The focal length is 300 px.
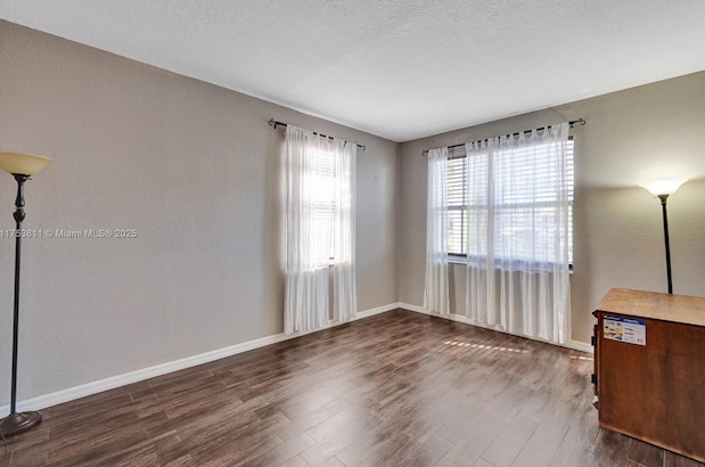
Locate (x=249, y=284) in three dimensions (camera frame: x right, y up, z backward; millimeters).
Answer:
(-1104, -549, -3212)

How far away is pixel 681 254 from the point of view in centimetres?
264

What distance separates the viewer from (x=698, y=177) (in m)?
2.59

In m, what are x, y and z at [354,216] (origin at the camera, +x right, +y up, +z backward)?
(0.03, 0.23, -4.18)

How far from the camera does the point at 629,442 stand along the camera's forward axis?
178 cm

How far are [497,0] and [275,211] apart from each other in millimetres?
2648

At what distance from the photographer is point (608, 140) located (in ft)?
9.90

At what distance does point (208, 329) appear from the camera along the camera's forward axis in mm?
2932

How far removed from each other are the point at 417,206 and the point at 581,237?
2155 millimetres

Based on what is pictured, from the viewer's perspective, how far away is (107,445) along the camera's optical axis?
1.78 m

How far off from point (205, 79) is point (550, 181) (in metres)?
3.74

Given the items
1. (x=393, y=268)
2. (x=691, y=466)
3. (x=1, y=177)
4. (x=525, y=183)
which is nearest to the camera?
(x=691, y=466)

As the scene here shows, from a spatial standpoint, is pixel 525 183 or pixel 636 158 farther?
pixel 525 183

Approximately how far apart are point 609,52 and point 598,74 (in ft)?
1.26

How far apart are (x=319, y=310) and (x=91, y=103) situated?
2902 millimetres

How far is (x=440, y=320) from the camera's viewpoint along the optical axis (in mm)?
4224

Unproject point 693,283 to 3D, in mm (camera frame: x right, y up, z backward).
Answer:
(3006, -438, -2587)

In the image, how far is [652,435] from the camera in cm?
177

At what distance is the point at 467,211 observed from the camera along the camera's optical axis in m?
3.97

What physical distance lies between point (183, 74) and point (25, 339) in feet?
7.96

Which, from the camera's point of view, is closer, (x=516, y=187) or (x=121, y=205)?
(x=121, y=205)

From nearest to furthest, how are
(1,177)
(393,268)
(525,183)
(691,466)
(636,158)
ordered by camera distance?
(691,466)
(1,177)
(636,158)
(525,183)
(393,268)

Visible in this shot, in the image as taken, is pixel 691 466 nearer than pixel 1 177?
Yes
